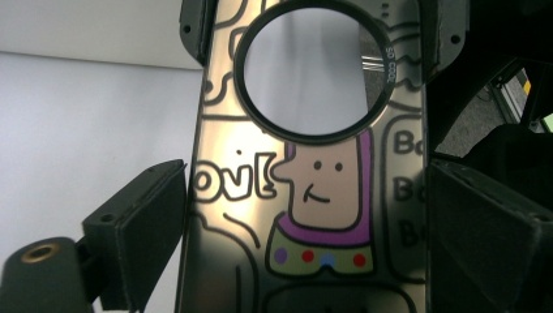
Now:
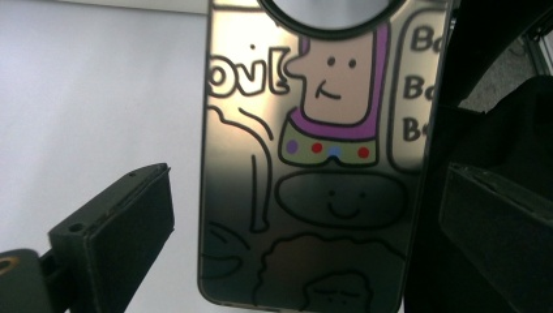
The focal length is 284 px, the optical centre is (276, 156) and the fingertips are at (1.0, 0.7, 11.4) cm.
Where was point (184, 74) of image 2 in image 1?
[173, 128]
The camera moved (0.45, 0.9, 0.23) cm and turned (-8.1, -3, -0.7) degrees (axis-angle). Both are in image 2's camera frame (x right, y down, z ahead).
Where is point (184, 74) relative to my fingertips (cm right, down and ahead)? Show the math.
Match in image 1: (173, 128)
Lens distortion: small
Corrected for the turn = (173, 128) rotated by (8.1, 3, 0.7) degrees = (188, 86)
Shift in y = 86 - 74 = 12 px
Pixels from centre = 86 - 156 = -70 px
Depth = (focal length * move down - pixels from centre * move ahead) / shift = (284 * 0.9 - (-70) * 0.23) / 12 = (255.6 - (-16.1)) / 12 = 271.7 / 12 = 22.6 cm
Right of the camera = (x - centre x) * depth / focal length = (184 - 276) * 22.6 / 284 = -7.3 cm
Down from the camera = (y - centre y) * depth / focal length = (74 - 156) * 22.6 / 284 = -6.5 cm
Offset = (right, down, depth) - fingertips = (-7.3, -6.5, 22.6) - (1.0, 0.7, 11.4) = (-8.3, -7.2, 11.2) cm
Between the fingers? no
